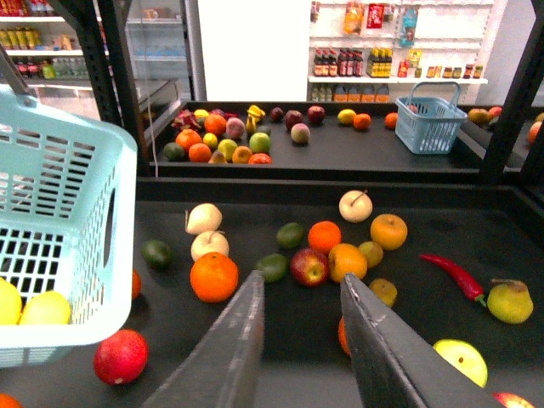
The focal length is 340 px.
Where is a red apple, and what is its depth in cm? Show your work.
Location: (310, 267)
Edge pixels: (290, 267), (328, 267)
Size in the image = 328 - 290 = 38 px
True size ≈ 8.0 cm
Distance from the camera = focal length × true size / size in the image = 340 × 8.0 / 38 = 71.6 cm
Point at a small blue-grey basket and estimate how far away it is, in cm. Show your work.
Location: (431, 123)
Edge pixels: (398, 118), (467, 118)
Size in the image = 467 - 398 = 69 px
True size ≈ 26.1 cm
Distance from the camera = focal length × true size / size in the image = 340 × 26.1 / 69 = 128.6 cm
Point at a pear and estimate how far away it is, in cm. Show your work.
Location: (510, 302)
Edge pixels: (510, 279), (510, 324)
Size in the image = 324 - 279 = 45 px
True size ≈ 8.3 cm
Distance from the camera = focal length × true size / size in the image = 340 × 8.3 / 45 = 62.7 cm
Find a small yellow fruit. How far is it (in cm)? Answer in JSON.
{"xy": [347, 116], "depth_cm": 159.1}
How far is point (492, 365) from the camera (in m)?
0.563
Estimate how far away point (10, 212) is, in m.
0.483
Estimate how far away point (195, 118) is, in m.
1.483
